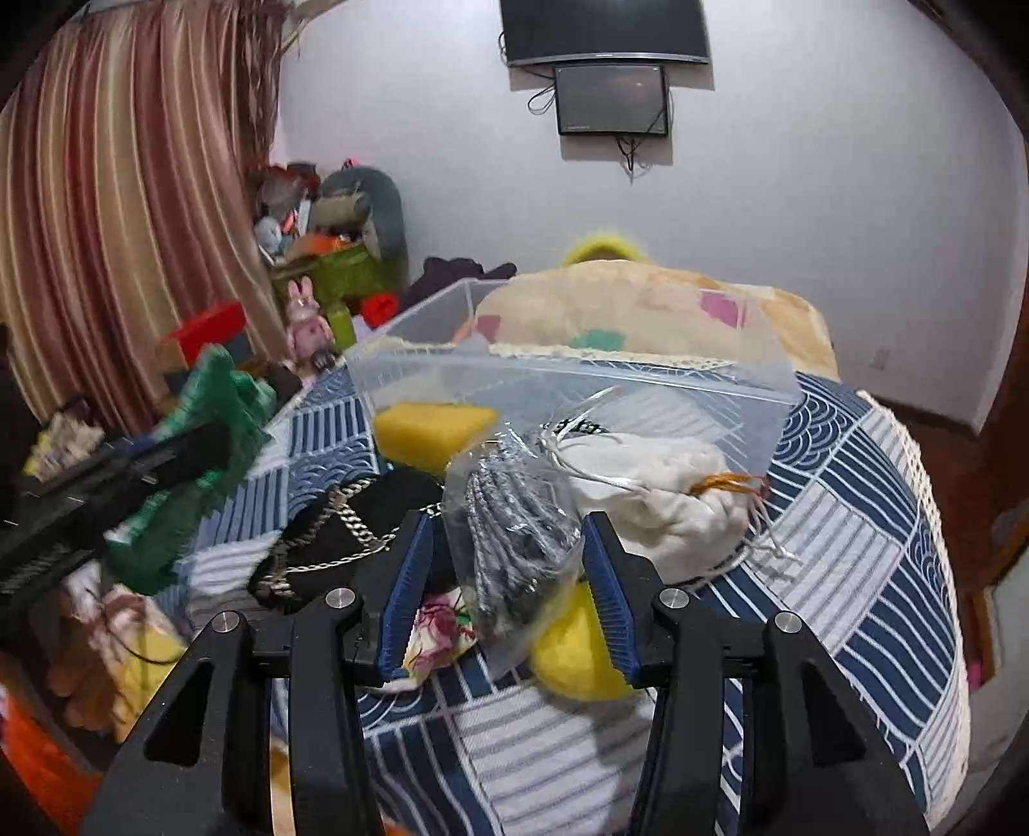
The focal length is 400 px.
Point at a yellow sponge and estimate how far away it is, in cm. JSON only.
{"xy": [435, 431], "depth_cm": 18.8}
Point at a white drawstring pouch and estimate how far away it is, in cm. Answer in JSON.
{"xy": [663, 495], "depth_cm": 12.5}
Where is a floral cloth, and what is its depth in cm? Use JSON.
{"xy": [438, 630], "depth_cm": 13.6}
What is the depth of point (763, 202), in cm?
103.3
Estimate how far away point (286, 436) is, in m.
0.31
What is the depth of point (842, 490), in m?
0.16
